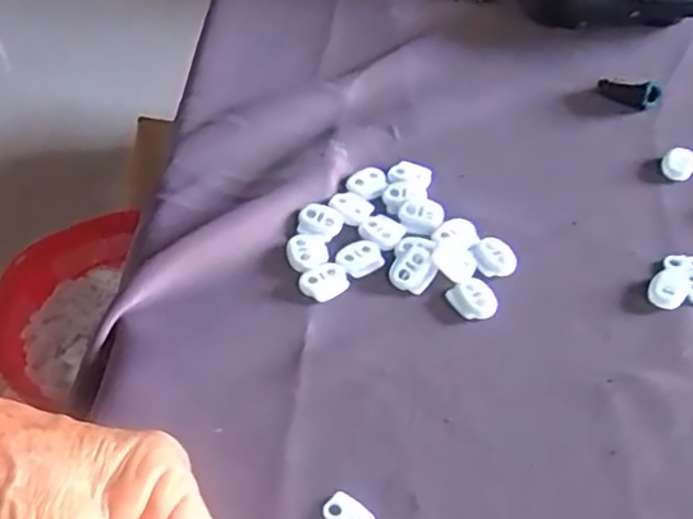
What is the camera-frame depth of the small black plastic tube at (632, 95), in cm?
42.6
